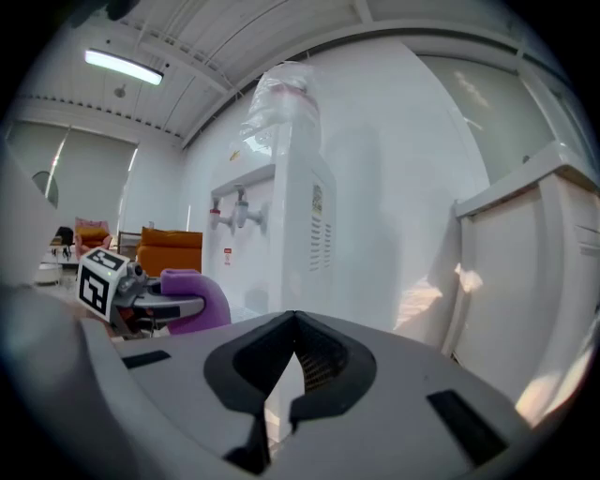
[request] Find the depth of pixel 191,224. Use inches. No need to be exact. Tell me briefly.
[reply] Relative to the camera, pixel 191,224 sits at a depth of 66 inches.
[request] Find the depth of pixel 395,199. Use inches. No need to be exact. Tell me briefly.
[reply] Relative to the camera, pixel 395,199 sits at a depth of 21 inches.
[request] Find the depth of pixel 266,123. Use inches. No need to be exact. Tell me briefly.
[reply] Relative to the camera, pixel 266,123 sits at a depth of 13 inches.
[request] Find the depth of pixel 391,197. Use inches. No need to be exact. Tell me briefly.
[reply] Relative to the camera, pixel 391,197 sits at a depth of 22 inches.
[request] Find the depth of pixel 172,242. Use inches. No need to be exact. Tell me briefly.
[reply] Relative to the camera, pixel 172,242 sits at a depth of 33 inches.
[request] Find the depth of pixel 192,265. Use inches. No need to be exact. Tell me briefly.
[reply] Relative to the camera, pixel 192,265 sits at a depth of 38 inches.
